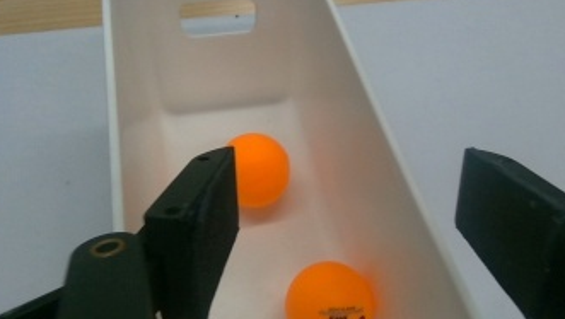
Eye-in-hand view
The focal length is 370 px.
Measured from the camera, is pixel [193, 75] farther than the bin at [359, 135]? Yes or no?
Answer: Yes.
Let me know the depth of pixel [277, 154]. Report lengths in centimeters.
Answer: 20.1 centimeters.
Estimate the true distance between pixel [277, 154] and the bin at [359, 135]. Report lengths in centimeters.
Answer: About 5.7 centimeters apart.
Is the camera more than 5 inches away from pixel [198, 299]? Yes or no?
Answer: No.
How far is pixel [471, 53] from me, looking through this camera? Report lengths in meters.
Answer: 0.307 meters, roughly.
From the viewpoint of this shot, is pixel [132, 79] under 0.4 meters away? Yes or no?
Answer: Yes.
